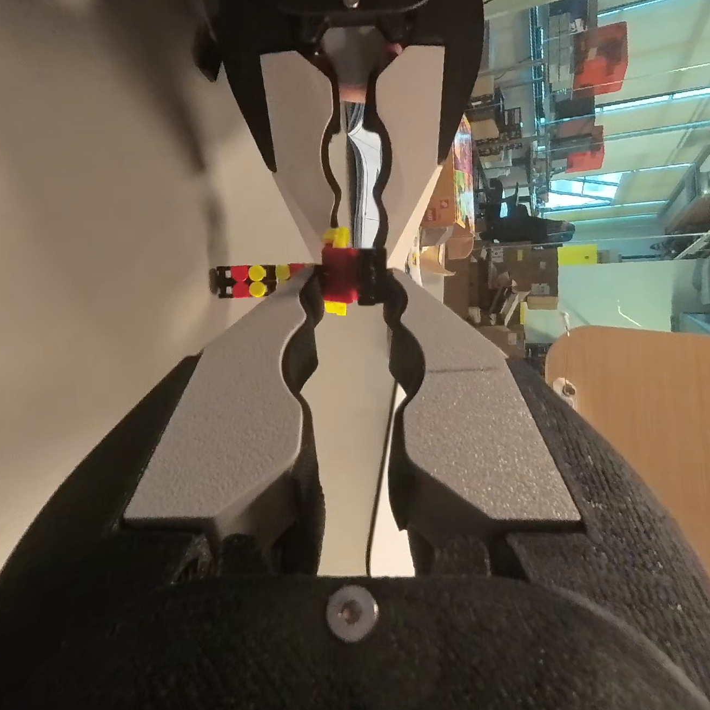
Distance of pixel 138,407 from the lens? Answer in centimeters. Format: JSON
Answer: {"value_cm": 8.5}
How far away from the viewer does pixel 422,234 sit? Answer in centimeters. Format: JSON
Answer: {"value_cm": 50.6}
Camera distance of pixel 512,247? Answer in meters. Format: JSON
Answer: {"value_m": 3.912}
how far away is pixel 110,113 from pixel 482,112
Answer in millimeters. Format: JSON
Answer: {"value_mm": 4471}
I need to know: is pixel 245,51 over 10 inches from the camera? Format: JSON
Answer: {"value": false}
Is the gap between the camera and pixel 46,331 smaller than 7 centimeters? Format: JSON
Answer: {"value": false}
